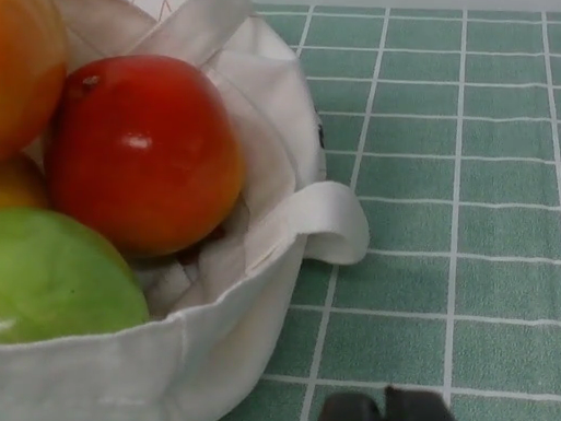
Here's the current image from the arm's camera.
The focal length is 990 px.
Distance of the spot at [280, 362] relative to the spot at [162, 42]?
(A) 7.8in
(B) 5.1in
(B) 5.1in
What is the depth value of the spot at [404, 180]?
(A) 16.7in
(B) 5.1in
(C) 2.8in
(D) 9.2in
(A) 16.7in
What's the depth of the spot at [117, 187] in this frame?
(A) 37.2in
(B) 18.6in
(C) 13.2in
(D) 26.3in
(C) 13.2in
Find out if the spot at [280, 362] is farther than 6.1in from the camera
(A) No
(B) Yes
(B) Yes
